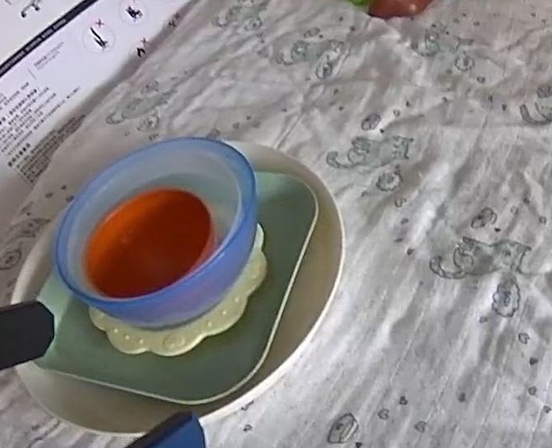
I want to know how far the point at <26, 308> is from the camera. Roughly 186 mm.
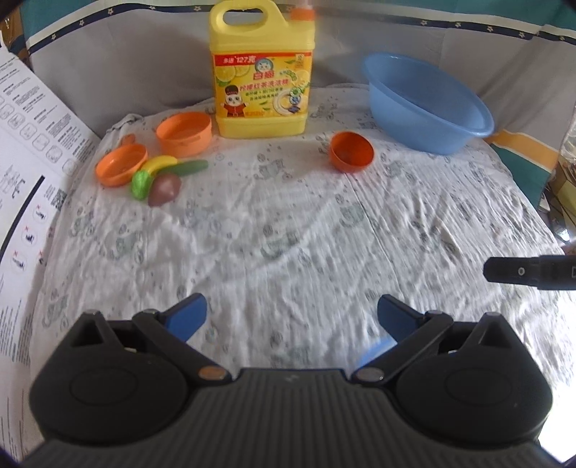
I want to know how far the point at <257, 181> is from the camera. Roughly 349 mm.
